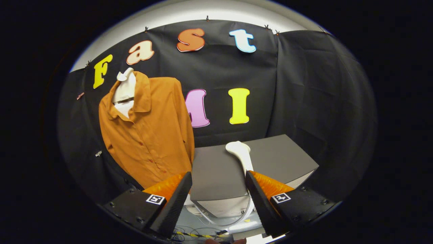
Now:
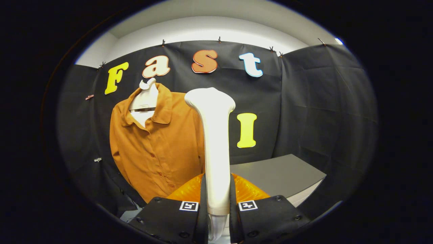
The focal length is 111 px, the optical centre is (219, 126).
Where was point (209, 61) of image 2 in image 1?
[195, 39]
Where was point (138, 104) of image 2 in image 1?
[119, 96]
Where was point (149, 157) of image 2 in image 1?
[138, 146]
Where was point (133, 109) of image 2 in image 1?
[116, 101]
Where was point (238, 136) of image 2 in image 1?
[230, 111]
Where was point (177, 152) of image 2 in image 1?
[162, 138]
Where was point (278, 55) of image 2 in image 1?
[274, 32]
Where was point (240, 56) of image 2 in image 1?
[230, 32]
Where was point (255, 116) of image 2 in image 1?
[247, 91]
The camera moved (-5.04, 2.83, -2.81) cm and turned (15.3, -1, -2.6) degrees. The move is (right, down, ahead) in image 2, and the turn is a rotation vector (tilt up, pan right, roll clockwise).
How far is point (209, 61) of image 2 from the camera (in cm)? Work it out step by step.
In image 1: (195, 39)
Lens distortion: too large to triangulate
Depth ≈ 70.5 cm
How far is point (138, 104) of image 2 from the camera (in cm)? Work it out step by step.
In image 1: (119, 96)
Lens distortion: too large to triangulate
Depth ≈ 33.4 cm
